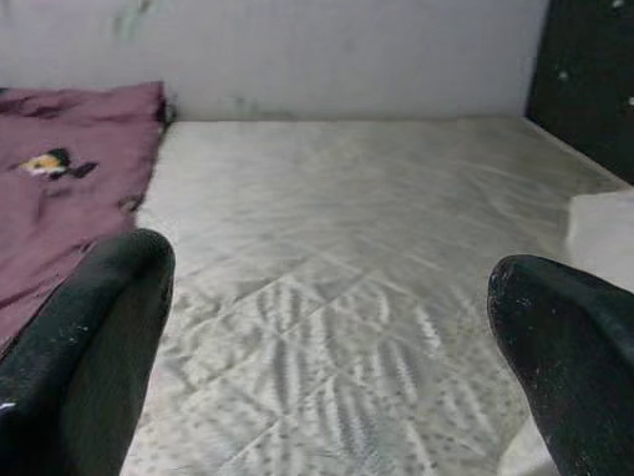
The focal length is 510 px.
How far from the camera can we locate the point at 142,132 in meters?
1.246

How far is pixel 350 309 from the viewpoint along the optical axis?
2.364 ft

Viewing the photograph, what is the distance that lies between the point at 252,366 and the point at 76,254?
362 mm

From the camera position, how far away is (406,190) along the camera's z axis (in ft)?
3.526

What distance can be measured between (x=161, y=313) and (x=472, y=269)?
2.541 ft

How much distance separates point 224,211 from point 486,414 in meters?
0.595

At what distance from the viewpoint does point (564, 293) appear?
0.260 ft

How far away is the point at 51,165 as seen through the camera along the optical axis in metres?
1.077

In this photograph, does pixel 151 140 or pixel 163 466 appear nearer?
pixel 163 466

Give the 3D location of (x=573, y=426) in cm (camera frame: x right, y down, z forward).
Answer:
(3.9, 2.9, 7.6)

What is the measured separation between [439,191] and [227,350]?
62.2cm

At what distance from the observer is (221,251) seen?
83.9 cm

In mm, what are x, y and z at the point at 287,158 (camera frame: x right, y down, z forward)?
(-73, -190, 1210)

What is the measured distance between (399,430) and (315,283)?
0.282 meters

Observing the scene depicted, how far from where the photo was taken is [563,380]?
0.079 m

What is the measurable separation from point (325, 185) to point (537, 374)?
1009 mm

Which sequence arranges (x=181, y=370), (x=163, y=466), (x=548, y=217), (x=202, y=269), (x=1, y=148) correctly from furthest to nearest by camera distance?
1. (x=1, y=148)
2. (x=548, y=217)
3. (x=202, y=269)
4. (x=181, y=370)
5. (x=163, y=466)

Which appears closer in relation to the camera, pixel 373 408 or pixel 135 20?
pixel 373 408

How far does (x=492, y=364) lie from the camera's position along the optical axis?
0.633 m

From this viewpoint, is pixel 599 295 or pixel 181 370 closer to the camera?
pixel 599 295

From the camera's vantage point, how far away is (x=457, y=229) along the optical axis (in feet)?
3.053

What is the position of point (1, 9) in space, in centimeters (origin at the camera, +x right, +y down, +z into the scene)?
(-81.8, -59.4, 126.7)

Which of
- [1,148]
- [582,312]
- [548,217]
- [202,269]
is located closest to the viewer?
[582,312]
